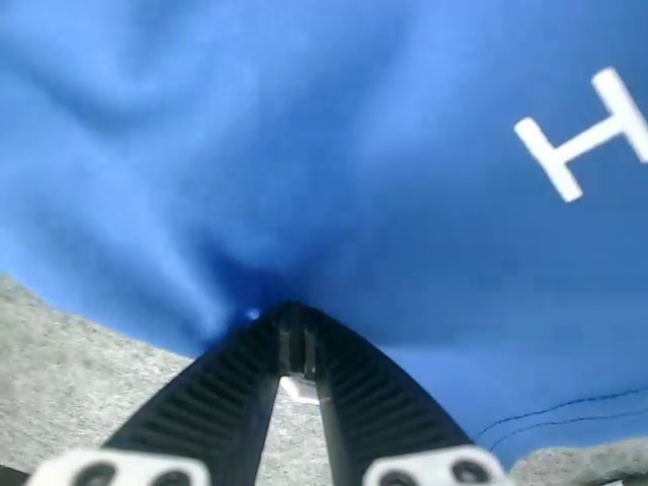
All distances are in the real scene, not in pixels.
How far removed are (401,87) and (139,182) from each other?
69 mm

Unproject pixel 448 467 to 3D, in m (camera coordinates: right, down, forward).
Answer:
(0.018, 0.036, 0.074)

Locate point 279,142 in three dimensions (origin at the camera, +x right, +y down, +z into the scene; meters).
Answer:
(-0.013, -0.024, 0.108)

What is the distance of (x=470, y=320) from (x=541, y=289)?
0.022 metres

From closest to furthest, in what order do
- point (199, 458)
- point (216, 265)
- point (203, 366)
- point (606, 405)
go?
point (199, 458) → point (203, 366) → point (216, 265) → point (606, 405)

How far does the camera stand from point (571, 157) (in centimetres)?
10.8

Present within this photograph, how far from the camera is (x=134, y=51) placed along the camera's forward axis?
0.322 ft

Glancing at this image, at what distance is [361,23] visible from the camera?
0.094 m

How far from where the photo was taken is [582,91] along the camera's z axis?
0.325 feet

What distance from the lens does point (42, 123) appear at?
10.7 cm

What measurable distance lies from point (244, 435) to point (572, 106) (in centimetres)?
9.7

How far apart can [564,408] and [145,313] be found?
0.146 m

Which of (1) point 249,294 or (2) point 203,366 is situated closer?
(2) point 203,366

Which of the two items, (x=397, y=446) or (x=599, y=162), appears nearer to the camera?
(x=397, y=446)

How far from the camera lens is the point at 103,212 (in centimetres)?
12.0

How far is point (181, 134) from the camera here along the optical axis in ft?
0.355

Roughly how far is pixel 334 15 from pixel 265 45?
1.6 cm

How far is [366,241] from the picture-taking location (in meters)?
0.122

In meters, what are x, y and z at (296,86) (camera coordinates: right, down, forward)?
(-0.008, -0.035, 0.101)

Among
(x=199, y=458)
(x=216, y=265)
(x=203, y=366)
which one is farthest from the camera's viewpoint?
(x=216, y=265)

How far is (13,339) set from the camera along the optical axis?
0.165 metres

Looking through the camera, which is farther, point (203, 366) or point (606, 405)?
point (606, 405)
